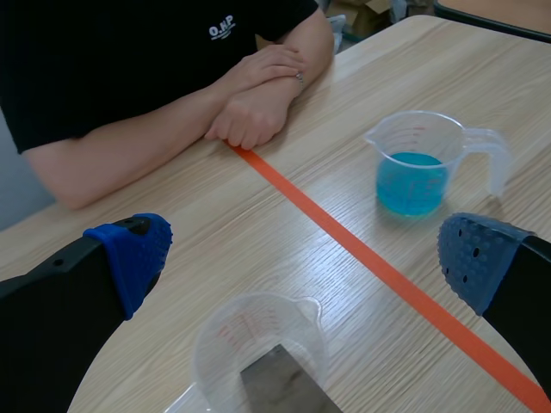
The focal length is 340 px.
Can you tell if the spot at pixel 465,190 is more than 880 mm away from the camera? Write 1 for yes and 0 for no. 0
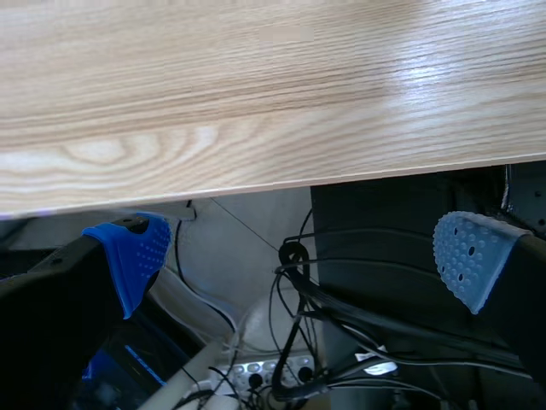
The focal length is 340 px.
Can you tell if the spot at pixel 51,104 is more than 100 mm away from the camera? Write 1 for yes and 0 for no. 1
